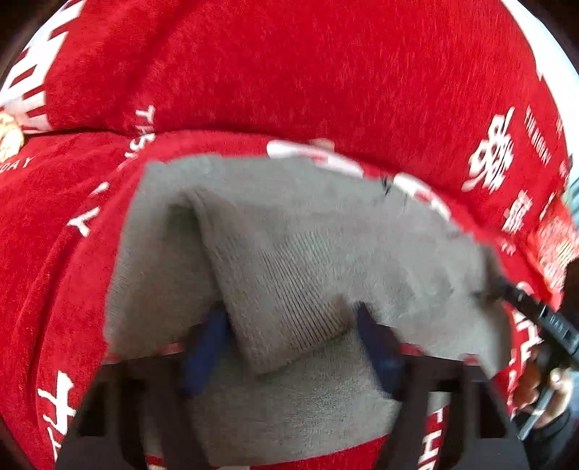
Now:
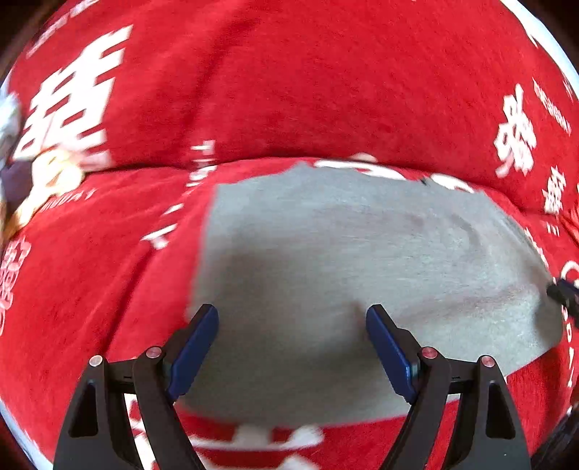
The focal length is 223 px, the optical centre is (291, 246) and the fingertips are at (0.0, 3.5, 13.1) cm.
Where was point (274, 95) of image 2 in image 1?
[234, 62]
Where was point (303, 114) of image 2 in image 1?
[264, 87]
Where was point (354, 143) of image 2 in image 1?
[315, 128]
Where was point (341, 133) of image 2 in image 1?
[303, 114]
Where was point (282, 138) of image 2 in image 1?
[233, 111]
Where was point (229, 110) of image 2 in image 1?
[180, 73]
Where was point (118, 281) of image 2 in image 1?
[43, 274]
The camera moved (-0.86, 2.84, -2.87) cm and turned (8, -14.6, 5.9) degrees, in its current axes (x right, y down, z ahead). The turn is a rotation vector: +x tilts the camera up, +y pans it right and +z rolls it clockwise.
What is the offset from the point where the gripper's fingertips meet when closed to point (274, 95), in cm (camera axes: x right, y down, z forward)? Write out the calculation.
Same point in image 1: (234, 62)
Lens distortion: too large to triangulate
Depth by eye ≈ 23.4 cm
Right of the camera ≈ -2.2 cm
Down from the camera ≈ -19.0 cm
Offset = (right, down, depth) - fingertips = (-2.2, -19.0, 23.4) - (0.0, 3.5, 13.1) = (-2.2, -22.5, 10.3) cm
Would closing now pinch that exact spot? no
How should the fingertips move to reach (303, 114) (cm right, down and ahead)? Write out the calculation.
Same point in image 1: (264, 87)
Lens distortion: too large to triangulate
Depth by eye ≈ 25.1 cm
Right of the camera ≈ 1.6 cm
Down from the camera ≈ -17.1 cm
Offset = (right, down, depth) - fingertips = (1.6, -17.1, 25.1) - (0.0, 3.5, 13.1) = (1.6, -20.6, 12.0) cm
Would closing now pinch that exact spot? no
